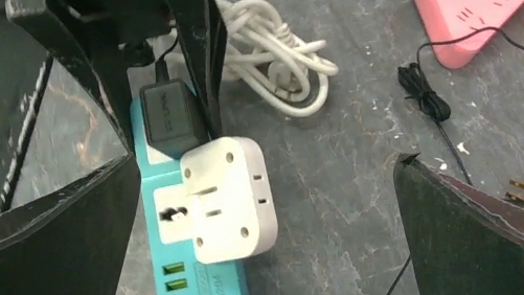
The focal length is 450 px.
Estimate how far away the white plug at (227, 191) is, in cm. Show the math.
True size ~ 6.3 cm
Edges: (218, 139), (240, 257)
Apparent size = sqrt((240 - 218)**2 + (257 - 139)**2) = 120 px
Distance from the camera = focal length * true size / apparent size = 450 * 6.3 / 120 = 23.6 cm
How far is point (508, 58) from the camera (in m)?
0.409
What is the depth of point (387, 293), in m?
0.291
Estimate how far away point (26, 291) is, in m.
0.081
